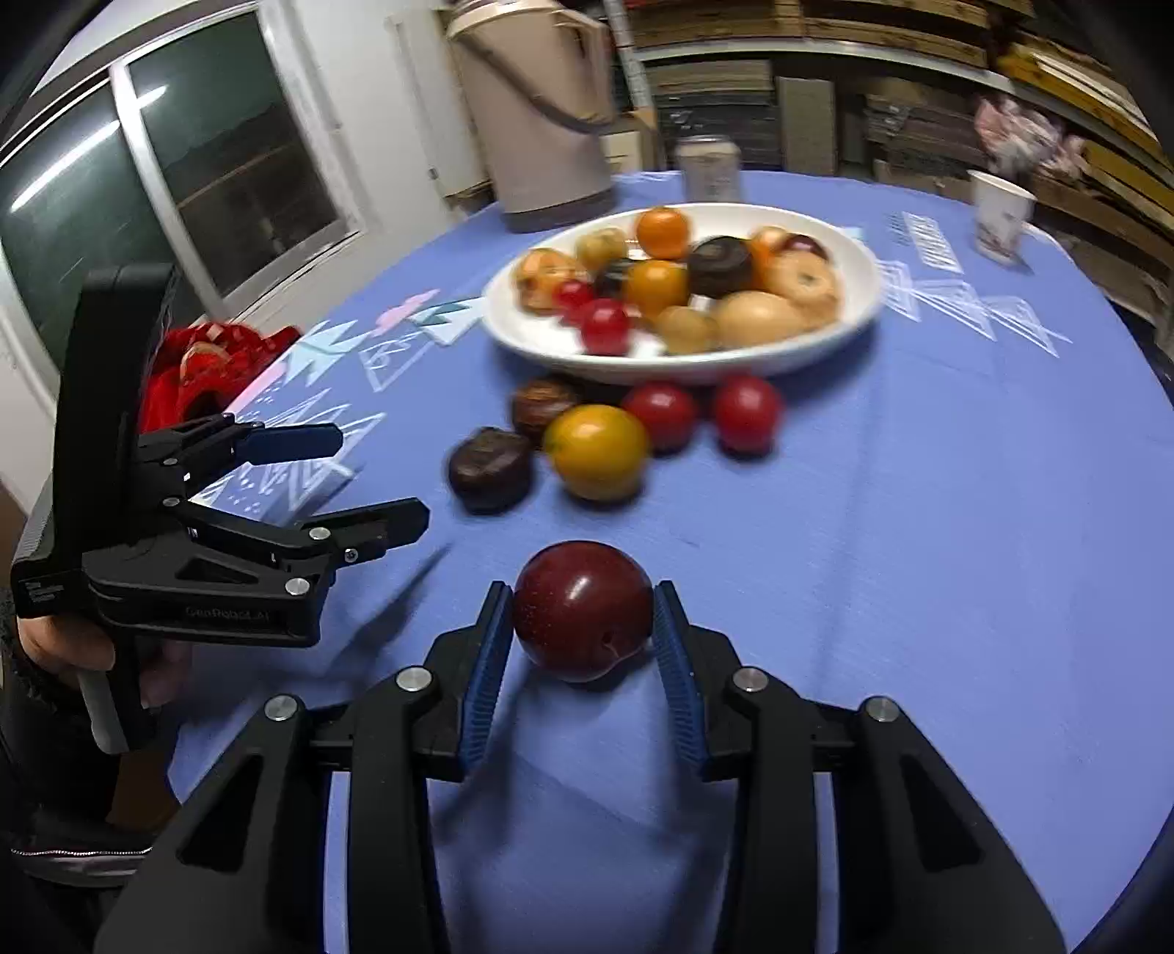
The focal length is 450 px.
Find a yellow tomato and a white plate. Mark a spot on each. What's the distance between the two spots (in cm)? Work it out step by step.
Yellow tomato: pixel (596, 445), depth: about 16.3 cm
White plate: pixel (711, 220), depth: about 32.5 cm
Difference across the image: about 23.4 cm
Depth difference = 32.5 - 16.3 = 16.2 cm
Distance = sqrt(difference across the image^2 + depth difference^2) = sqrt(23.4^2 + 16.2^2) = 28.5 cm
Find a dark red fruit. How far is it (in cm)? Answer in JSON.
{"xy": [580, 594], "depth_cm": 11.1}
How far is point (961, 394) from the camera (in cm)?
17.1
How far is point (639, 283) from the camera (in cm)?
22.9
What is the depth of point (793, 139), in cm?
93.3
